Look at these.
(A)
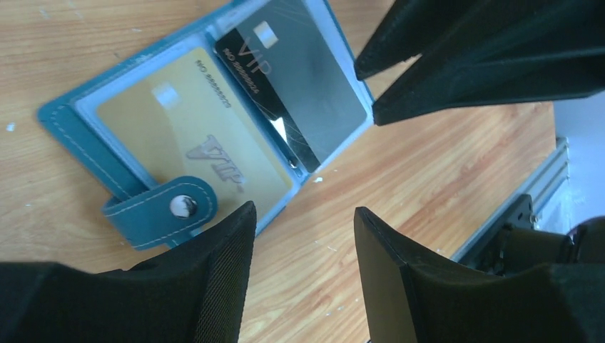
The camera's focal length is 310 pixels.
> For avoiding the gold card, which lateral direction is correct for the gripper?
right
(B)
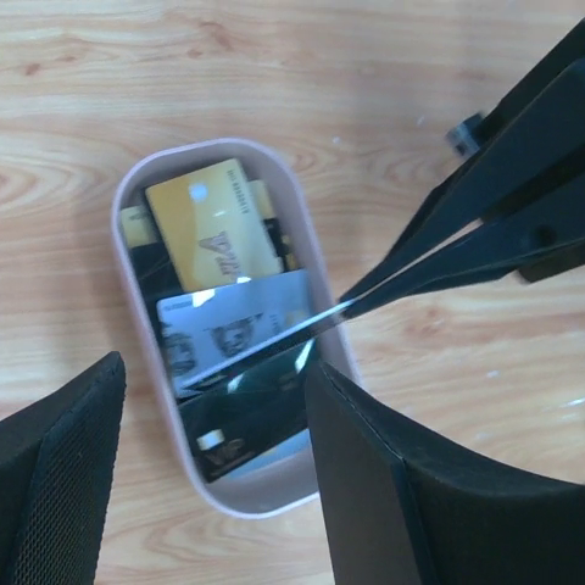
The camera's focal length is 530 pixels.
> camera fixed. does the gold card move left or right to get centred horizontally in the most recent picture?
right
